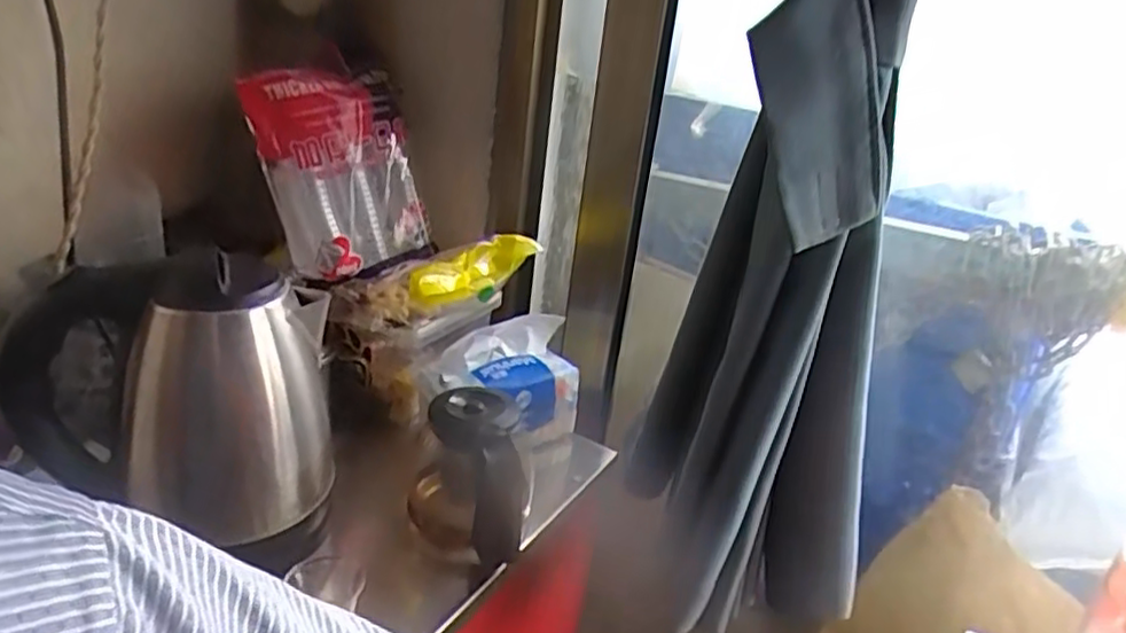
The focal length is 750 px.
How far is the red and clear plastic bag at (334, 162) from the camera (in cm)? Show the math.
Opposite edges: (287, 68), (355, 276)
Physical size: about 22.4 cm
Apparent size = sqrt((355 - 287)^2 + (276 - 68)^2) = 219 px
Depth = focal length * physical size / apparent size = 750 * 22.4 / 219 = 76.7 cm
